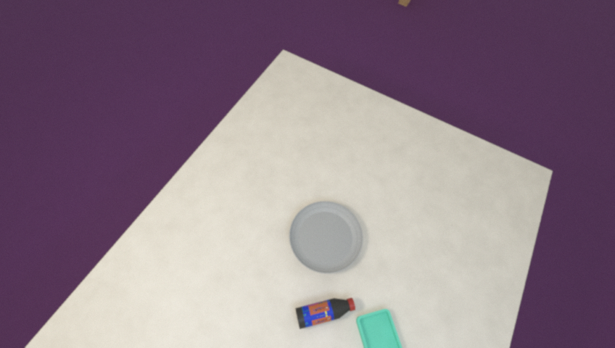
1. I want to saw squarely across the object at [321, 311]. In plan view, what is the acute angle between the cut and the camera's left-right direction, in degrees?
72 degrees
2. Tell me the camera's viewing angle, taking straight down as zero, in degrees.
27 degrees
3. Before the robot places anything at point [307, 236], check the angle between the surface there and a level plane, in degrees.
0 degrees
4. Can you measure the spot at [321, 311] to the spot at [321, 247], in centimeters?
16.8 centimetres
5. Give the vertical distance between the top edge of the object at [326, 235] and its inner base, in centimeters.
1.9 centimetres
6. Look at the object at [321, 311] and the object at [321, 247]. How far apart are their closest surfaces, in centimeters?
5.9 centimetres
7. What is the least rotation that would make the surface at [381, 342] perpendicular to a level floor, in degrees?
90 degrees
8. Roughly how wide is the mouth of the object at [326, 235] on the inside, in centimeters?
19.6 centimetres
